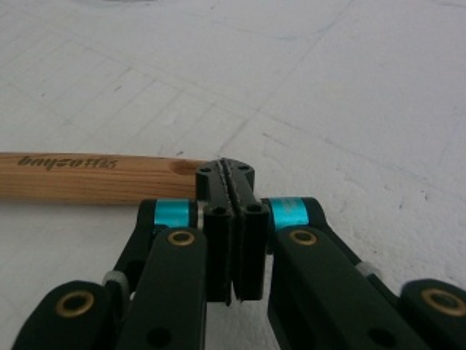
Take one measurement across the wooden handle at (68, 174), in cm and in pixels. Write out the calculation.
True size ≈ 1.9 cm
Endpoints: (67, 201), (70, 153)
Apparent size = √((70 − 67)² + (201 − 153)²) = 48 px
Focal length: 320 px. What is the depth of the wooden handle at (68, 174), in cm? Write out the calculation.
Distance = focal length × true size ÷ apparent size = 320 × 1.9 ÷ 48 = 12.7 cm
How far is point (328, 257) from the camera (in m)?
0.06
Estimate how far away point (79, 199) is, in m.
0.12
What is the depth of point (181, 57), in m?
0.18
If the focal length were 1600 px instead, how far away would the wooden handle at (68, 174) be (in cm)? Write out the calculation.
Distance = focal length × true size ÷ apparent size = 1600 × 1.9 ÷ 48 = 63.3 cm
